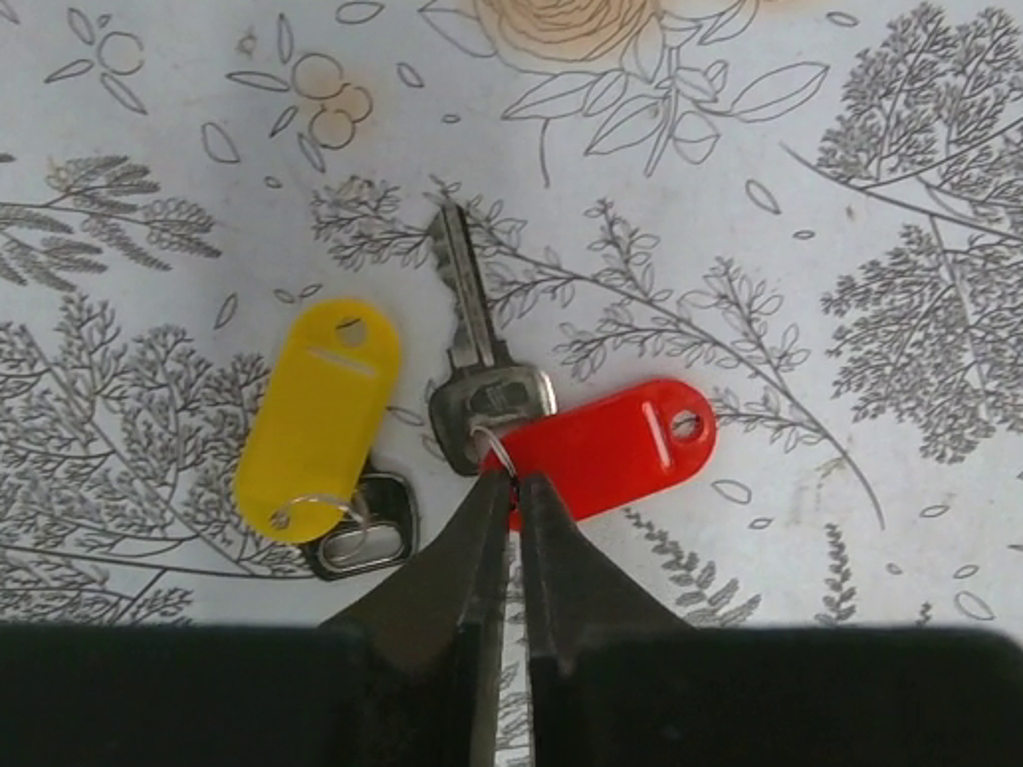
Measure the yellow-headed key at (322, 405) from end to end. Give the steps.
Real span ~ 4.8 cm
Endpoints: (274, 538), (361, 302)
Span in pixels = sqrt((361 - 274)**2 + (538 - 302)**2) = 252 px
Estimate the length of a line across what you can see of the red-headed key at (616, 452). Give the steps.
Real span ~ 2.1 cm
Endpoints: (598, 401), (633, 500)
Span in pixels = sqrt((633 - 598)**2 + (500 - 401)**2) = 105 px
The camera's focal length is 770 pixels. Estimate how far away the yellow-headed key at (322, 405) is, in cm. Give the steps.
Depth = focal length * real span / span in pixels = 770 * 4.8 / 252 = 14.7 cm
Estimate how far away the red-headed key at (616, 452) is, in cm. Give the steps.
Depth = focal length * real span / span in pixels = 770 * 2.1 / 105 = 15.4 cm
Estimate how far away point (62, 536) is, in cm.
15.2
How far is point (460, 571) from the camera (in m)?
0.095
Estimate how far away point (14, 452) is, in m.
0.149
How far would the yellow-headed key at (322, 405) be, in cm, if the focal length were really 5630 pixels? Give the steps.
Depth = focal length * real span / span in pixels = 5630 * 4.8 / 252 = 107.2 cm
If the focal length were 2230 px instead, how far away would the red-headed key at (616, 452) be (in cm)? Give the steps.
Depth = focal length * real span / span in pixels = 2230 * 2.1 / 105 = 44.6 cm
